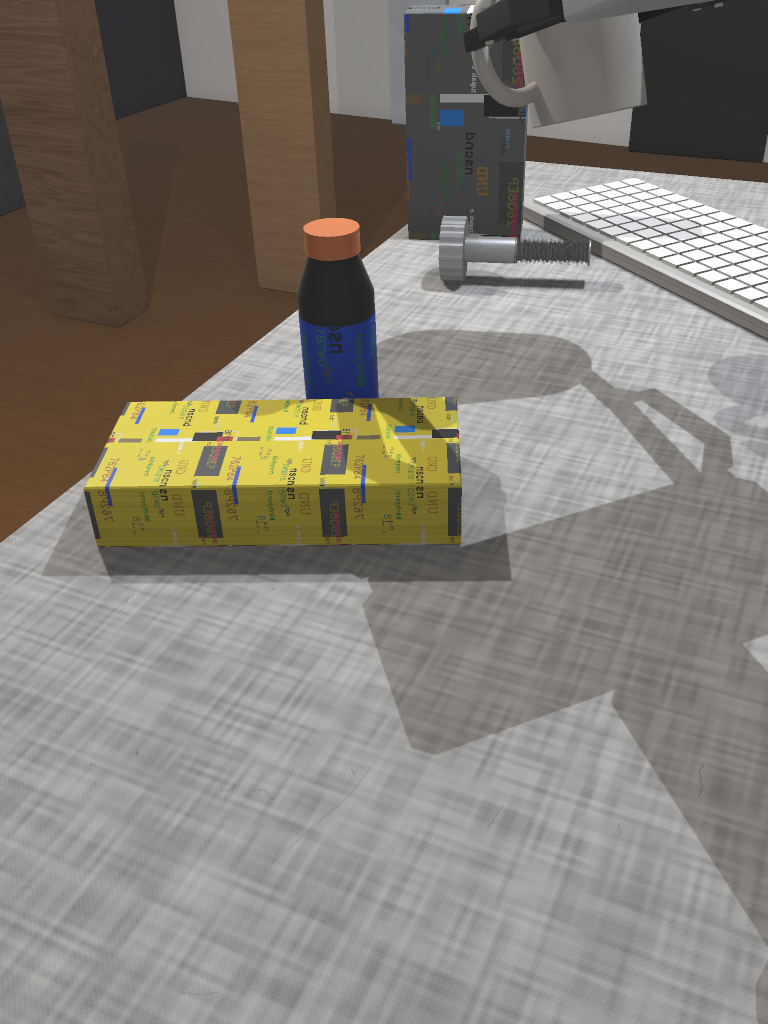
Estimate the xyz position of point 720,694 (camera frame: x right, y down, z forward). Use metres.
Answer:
(0.137, 0.074, 0.409)

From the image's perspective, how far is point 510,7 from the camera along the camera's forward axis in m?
0.476

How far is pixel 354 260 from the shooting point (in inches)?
21.25

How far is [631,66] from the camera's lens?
578 millimetres

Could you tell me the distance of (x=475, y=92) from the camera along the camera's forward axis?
2.567 feet

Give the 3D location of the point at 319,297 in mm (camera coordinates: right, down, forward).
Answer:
(-35, -115, 541)

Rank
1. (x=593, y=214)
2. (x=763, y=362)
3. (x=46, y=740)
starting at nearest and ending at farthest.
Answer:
(x=46, y=740) < (x=763, y=362) < (x=593, y=214)

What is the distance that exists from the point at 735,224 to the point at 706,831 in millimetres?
598

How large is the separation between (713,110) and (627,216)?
108.83 inches

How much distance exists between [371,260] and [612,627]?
46.9 cm

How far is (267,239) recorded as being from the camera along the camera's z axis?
2.451 m

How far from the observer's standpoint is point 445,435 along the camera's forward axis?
51.5 cm

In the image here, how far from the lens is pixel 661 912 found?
0.330m

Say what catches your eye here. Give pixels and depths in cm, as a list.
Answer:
- bolt [497, 249]: 75.5 cm
- bottle [337, 314]: 54.3 cm

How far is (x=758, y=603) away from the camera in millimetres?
455

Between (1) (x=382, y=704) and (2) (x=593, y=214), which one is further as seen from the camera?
(2) (x=593, y=214)

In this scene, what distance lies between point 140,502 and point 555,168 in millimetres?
689

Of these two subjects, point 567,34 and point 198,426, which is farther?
point 567,34
